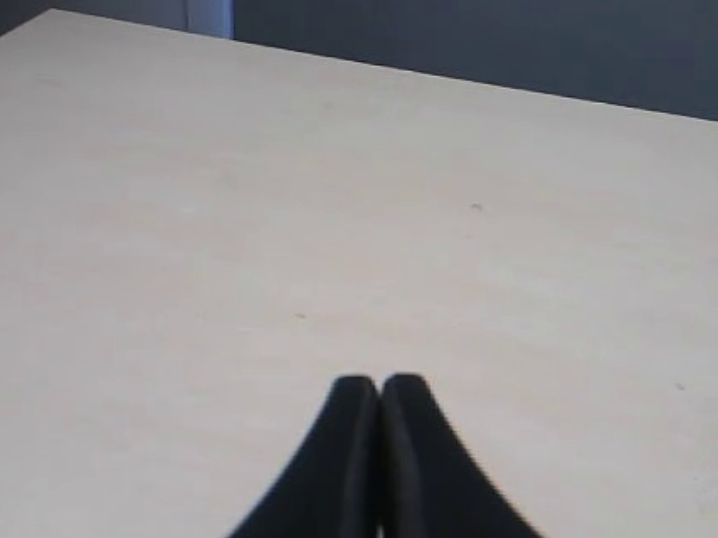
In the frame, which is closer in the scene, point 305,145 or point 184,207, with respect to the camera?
point 184,207

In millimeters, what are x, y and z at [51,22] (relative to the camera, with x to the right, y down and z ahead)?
(-260, -209, 697)

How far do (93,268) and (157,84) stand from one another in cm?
23.0

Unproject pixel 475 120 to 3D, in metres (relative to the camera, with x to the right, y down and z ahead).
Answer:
(0.087, -0.112, 0.613)

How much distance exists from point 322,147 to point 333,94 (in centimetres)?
8.5

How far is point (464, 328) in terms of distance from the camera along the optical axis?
41.9 cm

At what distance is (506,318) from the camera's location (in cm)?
42.8

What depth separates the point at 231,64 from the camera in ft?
2.163

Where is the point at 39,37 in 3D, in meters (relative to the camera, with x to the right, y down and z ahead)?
(-0.259, -0.188, 0.668)

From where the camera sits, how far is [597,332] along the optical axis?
425 mm

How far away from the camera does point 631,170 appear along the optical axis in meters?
0.568

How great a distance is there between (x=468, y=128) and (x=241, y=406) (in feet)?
1.037

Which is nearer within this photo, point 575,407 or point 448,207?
point 575,407

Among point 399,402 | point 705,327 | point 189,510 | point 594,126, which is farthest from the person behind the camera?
point 594,126

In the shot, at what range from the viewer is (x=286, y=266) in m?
0.447

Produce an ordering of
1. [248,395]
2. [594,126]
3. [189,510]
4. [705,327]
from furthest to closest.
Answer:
1. [594,126]
2. [705,327]
3. [248,395]
4. [189,510]

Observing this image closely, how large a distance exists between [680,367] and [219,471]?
0.745 feet

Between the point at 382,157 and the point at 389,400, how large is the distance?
18.05 inches

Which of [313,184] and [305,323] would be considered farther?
[313,184]

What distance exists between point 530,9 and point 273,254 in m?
0.496

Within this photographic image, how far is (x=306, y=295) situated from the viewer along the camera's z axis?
1.408 feet

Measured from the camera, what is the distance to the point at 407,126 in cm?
59.4

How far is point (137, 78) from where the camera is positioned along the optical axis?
2.049 feet
